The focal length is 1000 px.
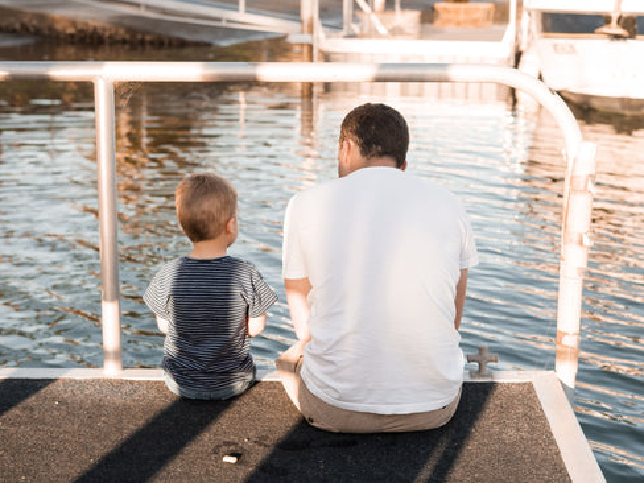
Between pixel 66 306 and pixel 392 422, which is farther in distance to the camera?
pixel 66 306

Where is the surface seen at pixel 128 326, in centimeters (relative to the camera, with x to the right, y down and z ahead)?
(-145, 64, 751)

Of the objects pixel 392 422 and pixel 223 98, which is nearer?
pixel 392 422

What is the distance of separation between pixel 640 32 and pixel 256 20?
39.1 feet

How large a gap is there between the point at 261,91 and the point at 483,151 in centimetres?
763

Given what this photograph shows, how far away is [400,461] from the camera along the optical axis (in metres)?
3.03

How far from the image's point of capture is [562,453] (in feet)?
10.2

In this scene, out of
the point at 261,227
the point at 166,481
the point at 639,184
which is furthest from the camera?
the point at 639,184

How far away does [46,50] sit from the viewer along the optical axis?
81.5ft

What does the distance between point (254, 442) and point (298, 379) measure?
0.28m

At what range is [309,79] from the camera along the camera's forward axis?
341cm

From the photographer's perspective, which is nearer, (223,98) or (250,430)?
(250,430)

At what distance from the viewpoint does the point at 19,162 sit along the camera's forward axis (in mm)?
12881

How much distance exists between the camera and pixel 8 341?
7.15 metres

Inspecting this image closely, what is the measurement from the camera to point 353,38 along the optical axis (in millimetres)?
22255

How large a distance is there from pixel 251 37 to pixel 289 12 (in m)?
3.09

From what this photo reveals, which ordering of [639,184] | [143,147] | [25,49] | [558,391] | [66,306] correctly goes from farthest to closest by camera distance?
[25,49], [143,147], [639,184], [66,306], [558,391]

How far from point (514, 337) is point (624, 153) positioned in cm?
791

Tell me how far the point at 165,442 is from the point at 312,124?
13.6m

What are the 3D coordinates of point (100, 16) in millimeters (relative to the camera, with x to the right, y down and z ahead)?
(-6153, -6266, 27938)

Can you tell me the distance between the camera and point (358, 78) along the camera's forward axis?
3.46 m

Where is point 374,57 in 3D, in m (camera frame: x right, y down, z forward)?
(1.13, -3.98, 21.51)

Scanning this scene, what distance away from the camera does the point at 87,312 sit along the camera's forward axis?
25.4ft
